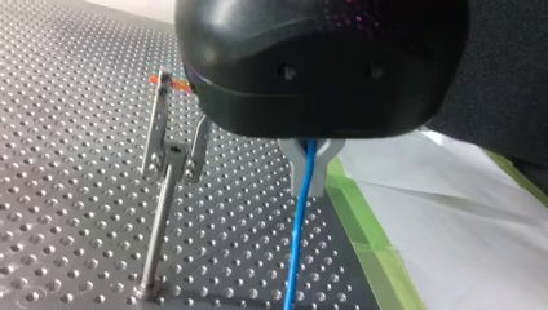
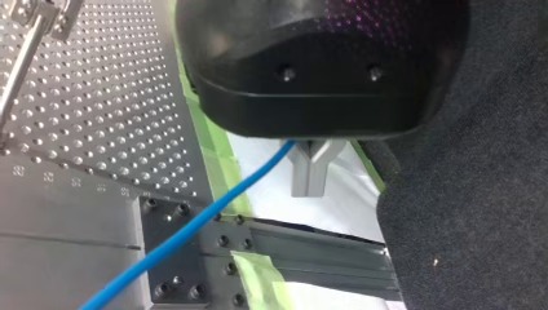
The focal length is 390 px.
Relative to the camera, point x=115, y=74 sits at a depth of 44 centimeters.
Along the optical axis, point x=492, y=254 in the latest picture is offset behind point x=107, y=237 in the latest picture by 22 centimeters.
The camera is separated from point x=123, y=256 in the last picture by 30 centimeters.
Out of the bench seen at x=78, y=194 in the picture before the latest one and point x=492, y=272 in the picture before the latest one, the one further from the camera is point x=492, y=272 in the picture before the latest one.
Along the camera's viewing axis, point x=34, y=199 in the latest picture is 28 centimeters out.
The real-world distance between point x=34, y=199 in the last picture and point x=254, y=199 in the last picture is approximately 23 centimeters.
